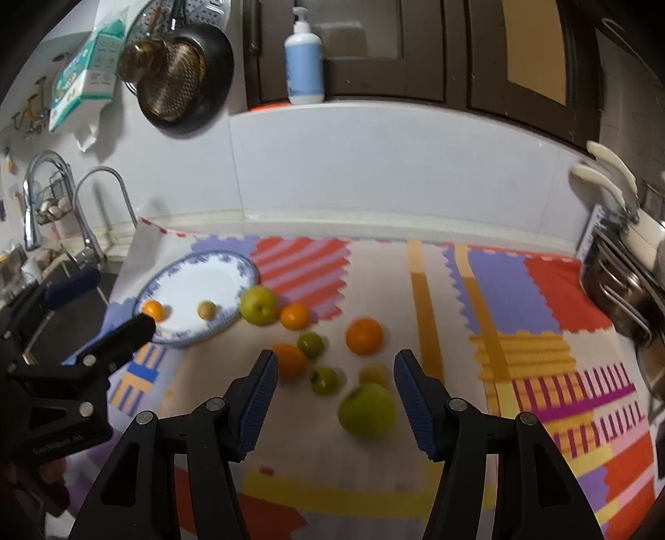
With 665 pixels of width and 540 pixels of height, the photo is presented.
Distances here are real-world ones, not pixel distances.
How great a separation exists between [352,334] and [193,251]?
0.39 meters

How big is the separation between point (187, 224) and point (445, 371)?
1.797ft

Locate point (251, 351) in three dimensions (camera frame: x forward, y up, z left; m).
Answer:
(0.280, -0.076, 0.098)

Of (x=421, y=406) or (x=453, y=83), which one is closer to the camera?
(x=421, y=406)

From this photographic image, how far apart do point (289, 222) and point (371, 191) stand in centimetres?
15.5

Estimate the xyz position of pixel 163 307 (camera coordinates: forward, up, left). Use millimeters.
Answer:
(313, -31, 254)

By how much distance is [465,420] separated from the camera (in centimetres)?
6.5

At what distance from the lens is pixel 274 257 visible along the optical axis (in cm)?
42.9

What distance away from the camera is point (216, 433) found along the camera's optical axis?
6.2 cm

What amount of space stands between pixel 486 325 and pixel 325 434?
0.24m

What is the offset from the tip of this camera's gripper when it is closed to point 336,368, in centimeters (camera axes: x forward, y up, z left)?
(13.4, -5.1, 0.1)

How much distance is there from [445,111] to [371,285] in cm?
30.0

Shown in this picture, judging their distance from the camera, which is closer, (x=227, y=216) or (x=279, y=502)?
(x=279, y=502)

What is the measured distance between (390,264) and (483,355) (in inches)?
8.09

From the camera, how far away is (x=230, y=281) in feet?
1.24

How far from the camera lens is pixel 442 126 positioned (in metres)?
0.31

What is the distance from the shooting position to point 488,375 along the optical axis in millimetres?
239

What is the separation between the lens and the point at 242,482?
16.4cm

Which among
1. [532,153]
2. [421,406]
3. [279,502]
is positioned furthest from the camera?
[532,153]

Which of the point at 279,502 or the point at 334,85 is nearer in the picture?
the point at 279,502

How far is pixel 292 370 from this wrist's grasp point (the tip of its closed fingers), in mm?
121

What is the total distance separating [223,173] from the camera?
0.41 meters

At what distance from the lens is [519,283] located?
359 millimetres

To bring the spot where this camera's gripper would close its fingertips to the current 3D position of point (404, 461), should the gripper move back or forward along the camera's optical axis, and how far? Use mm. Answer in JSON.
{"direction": "forward", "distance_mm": 51}

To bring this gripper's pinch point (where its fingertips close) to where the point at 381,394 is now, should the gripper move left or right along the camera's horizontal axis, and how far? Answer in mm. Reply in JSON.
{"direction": "right", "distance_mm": 36}

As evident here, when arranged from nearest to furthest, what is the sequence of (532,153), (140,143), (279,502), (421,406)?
(421,406) < (279,502) < (532,153) < (140,143)

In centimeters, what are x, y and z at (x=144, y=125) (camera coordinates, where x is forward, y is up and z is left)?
(34.0, 33.4, 39.9)
